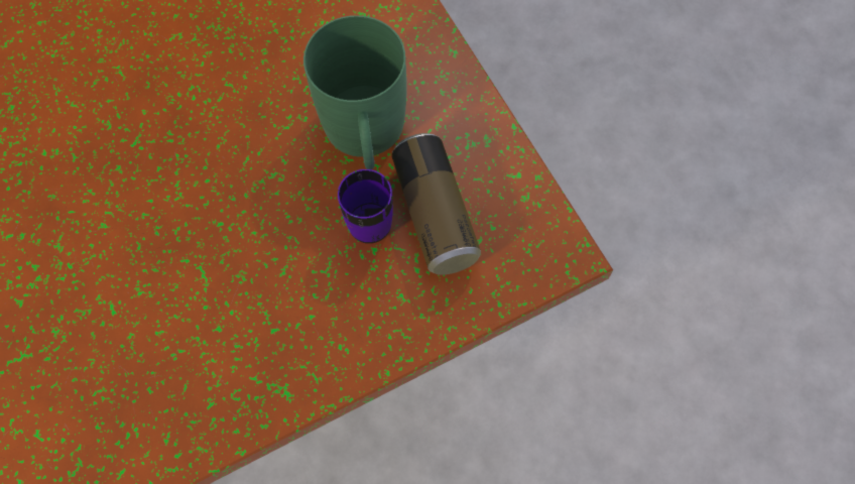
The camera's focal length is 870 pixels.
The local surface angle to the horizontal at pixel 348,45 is 89 degrees.
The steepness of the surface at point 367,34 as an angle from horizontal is 89 degrees.
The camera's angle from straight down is 22 degrees.
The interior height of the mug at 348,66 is 4 inches.
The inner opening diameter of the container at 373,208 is 2 inches.
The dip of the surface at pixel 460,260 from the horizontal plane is 90 degrees.
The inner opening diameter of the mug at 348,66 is 4 inches.
